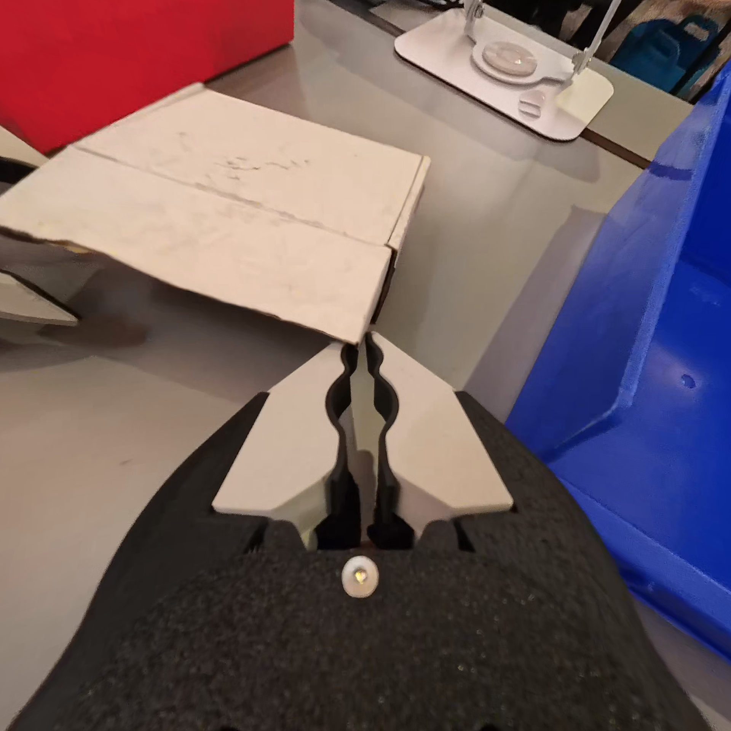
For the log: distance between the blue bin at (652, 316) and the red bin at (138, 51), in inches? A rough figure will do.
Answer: 14 in
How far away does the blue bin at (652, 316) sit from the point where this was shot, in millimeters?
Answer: 96 mm
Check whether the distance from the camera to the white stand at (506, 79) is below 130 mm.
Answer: no
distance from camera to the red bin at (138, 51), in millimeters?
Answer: 225 mm
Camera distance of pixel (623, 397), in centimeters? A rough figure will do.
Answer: 8 cm
